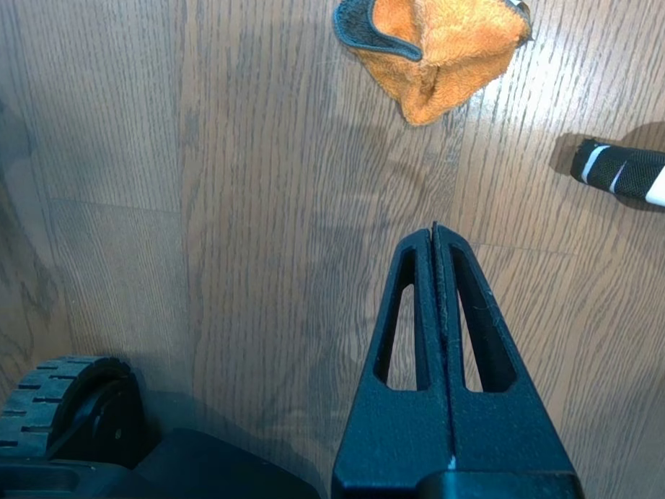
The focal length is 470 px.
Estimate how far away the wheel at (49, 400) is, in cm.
42.1
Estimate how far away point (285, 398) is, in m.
0.509
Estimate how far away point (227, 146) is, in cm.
41.6
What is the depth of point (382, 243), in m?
0.441
